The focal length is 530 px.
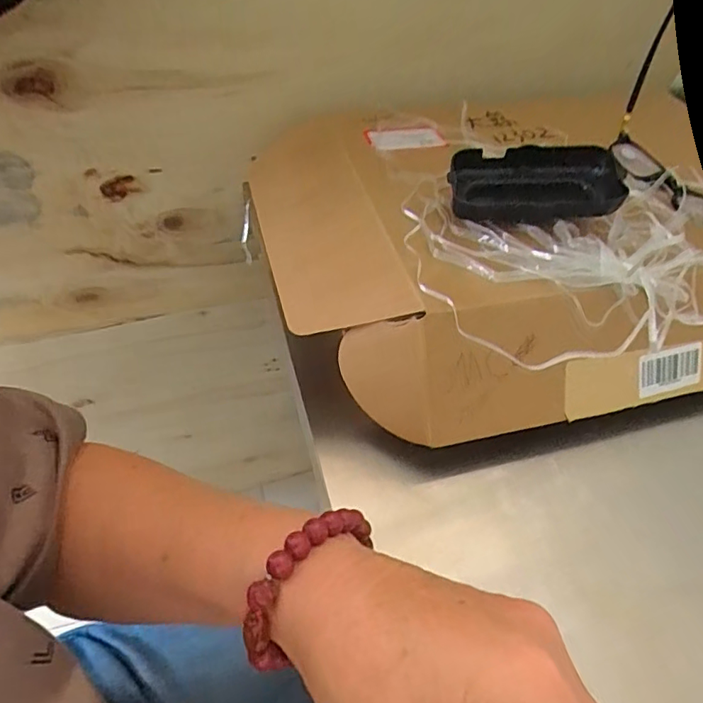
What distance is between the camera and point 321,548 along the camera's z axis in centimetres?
20.7

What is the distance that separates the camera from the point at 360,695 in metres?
0.169

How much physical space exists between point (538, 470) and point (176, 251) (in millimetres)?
428

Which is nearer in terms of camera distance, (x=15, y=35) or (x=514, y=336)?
(x=514, y=336)

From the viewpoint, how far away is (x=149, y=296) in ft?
1.993

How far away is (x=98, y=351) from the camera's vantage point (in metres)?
0.654

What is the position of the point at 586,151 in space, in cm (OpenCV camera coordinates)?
(15.8, -13.5, 35.8)

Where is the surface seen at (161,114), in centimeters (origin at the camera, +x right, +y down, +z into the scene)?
(-16.1, -20.0, 45.0)

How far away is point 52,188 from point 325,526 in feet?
1.353

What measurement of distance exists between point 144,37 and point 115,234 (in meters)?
0.201

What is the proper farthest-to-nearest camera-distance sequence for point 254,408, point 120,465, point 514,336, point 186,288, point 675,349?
point 254,408, point 186,288, point 675,349, point 514,336, point 120,465

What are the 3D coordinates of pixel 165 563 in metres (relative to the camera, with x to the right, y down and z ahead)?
(-0.081, 0.092, 0.232)

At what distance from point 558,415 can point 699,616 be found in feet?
0.429

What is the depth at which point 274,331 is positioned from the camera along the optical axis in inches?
29.36

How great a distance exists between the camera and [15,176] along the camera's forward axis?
1.448 ft

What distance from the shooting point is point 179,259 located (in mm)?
584

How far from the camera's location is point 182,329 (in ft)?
2.200

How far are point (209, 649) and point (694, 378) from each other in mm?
390

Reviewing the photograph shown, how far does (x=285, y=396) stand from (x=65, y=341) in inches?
13.93

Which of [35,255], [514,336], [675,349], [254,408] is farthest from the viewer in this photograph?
[254,408]

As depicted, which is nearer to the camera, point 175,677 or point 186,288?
point 175,677

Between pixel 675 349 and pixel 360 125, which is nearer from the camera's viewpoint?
pixel 675 349

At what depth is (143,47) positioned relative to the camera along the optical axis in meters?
0.409
